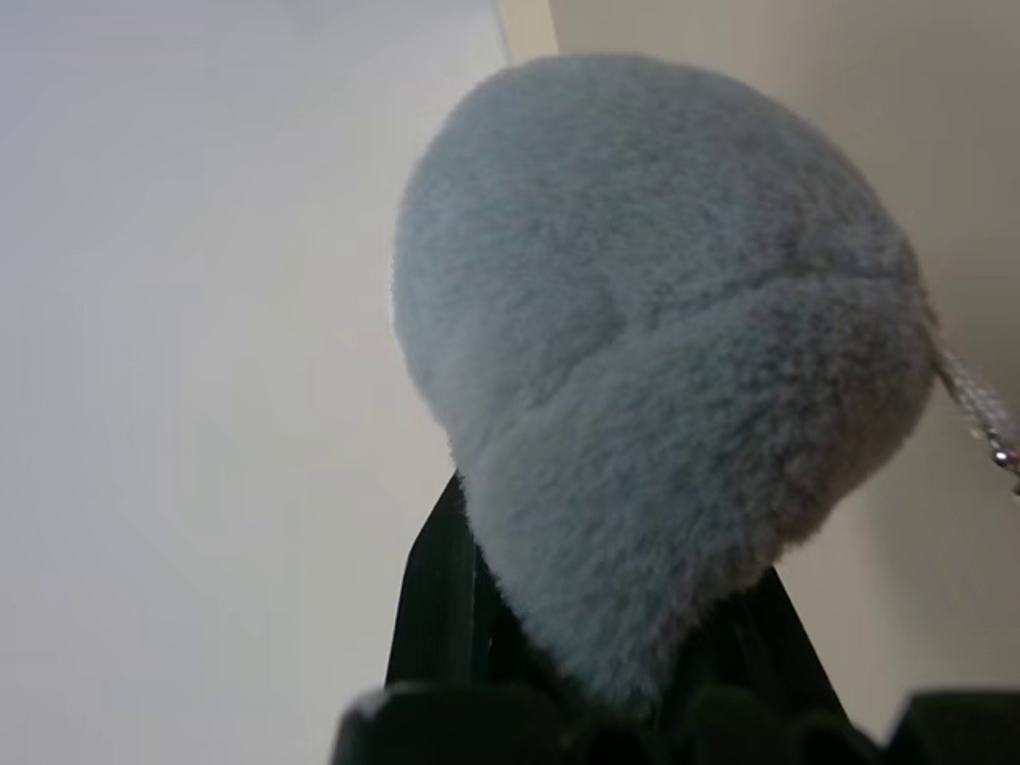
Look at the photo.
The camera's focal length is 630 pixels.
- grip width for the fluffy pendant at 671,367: 6.1 centimetres
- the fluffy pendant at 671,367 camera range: 5.7 centimetres
